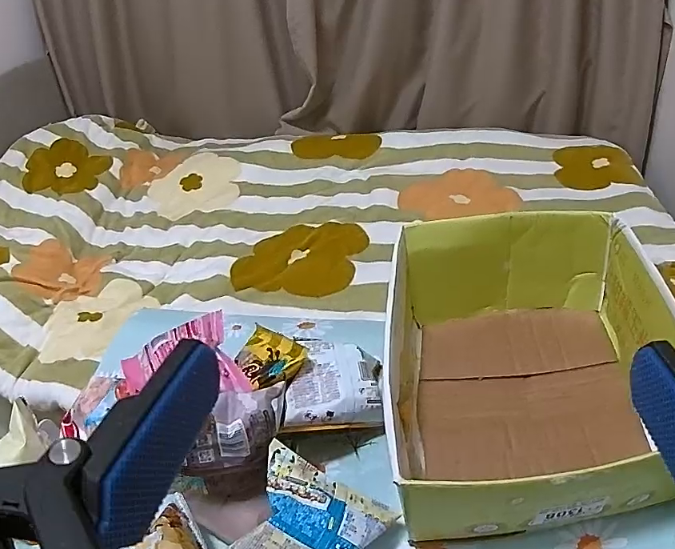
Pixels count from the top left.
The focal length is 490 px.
The estimated depth of the spot at pixel (x=584, y=134) from the camera is 55 inches.
From the viewpoint, the spot at pixel (x=265, y=218) is farther than the spot at pixel (x=597, y=218) by approximately 25 inches.
Between the spot at pixel (x=131, y=328) and the spot at pixel (x=537, y=70), the distance is 53 inches.
The depth of the spot at pixel (x=569, y=509) is 12 inches.
Of the spot at pixel (x=280, y=354) and the spot at pixel (x=537, y=70), the one sitting further away is the spot at pixel (x=537, y=70).
The camera sees the spot at pixel (x=131, y=328) at a depth of 23 inches.
